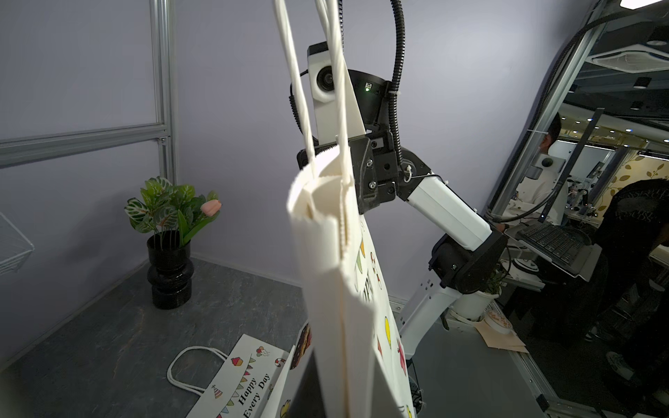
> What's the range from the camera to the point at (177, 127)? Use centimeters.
Its depth is about 72.1 centimetres.
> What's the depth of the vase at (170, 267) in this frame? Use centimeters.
Around 59.4 centimetres.
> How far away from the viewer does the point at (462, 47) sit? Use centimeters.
It's roughly 58.6 centimetres from the lens.
